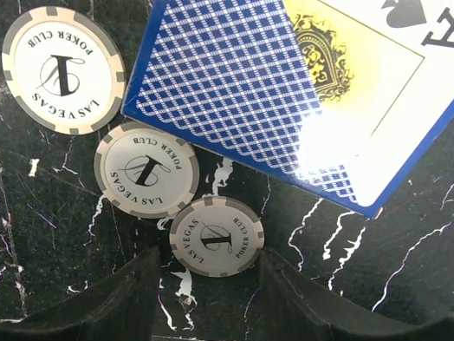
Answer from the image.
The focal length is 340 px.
Q1. Distance from the end of the fingers to the white chip @ (146,171), please. Measure in inches.
A1. about 1.8 inches

Q2. How much further along its pointing direction must the tool tip go to reach the level of the thin poker chip @ (64,68) (inches)?
A2. about 1.0 inches

Q3. Side of the thin poker chip @ (64,68) with respect to the end effector: left or right?
A3. left

